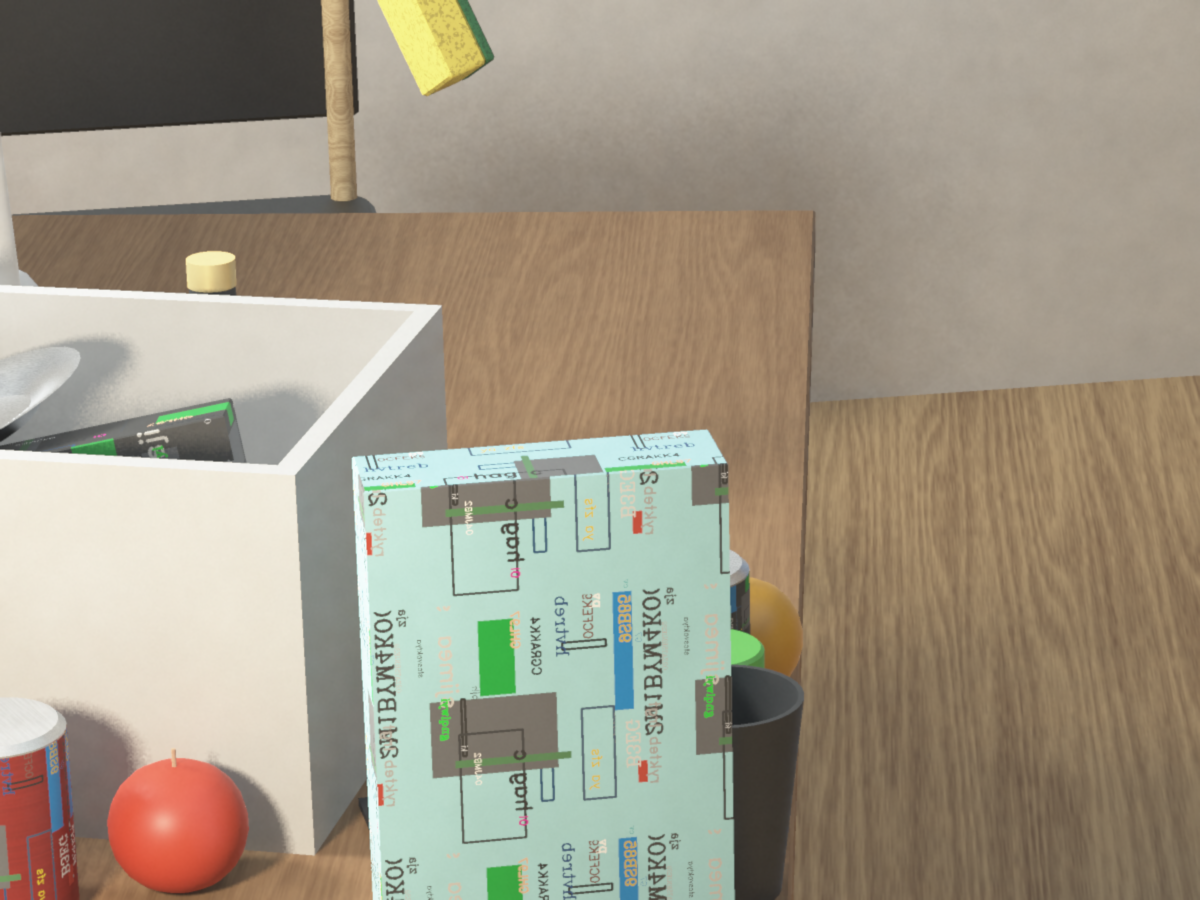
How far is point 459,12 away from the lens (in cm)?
251.8

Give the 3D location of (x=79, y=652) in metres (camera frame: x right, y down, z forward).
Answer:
(-0.282, 0.110, 2.173)

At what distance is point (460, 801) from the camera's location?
6.523 ft

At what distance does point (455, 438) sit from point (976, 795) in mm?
1194

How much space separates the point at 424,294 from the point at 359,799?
963 millimetres

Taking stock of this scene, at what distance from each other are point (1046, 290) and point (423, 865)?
10.104 feet

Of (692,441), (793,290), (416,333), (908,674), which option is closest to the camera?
(692,441)

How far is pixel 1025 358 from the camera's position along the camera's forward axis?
5.007m

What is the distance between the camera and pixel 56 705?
7.174 feet

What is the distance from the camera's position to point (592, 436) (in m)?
2.821

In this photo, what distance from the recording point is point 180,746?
2178mm

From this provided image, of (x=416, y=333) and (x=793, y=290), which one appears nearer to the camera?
(x=416, y=333)

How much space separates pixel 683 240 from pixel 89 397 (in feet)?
3.029

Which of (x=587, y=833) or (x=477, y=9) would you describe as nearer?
(x=587, y=833)

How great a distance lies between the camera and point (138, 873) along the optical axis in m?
2.118

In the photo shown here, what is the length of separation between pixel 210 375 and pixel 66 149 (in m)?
2.381

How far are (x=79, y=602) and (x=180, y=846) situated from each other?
0.151m

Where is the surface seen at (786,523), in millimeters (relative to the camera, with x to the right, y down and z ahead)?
(123, 49, 2648)

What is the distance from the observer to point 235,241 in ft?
10.825

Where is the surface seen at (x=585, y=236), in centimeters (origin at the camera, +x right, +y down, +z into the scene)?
(-1.2, -17.5, 328.9)

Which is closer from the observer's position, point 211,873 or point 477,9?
point 211,873

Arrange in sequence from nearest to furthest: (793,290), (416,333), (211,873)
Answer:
(211,873)
(416,333)
(793,290)

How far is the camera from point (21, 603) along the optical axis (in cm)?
217.1
